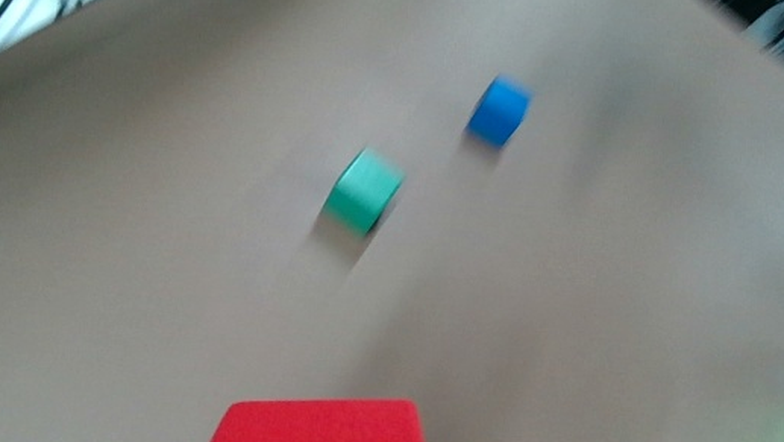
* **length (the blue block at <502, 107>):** 78 mm
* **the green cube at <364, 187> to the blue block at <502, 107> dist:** 262 mm
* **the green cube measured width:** 51 mm
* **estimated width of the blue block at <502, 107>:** 54 mm
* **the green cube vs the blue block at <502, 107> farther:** the blue block
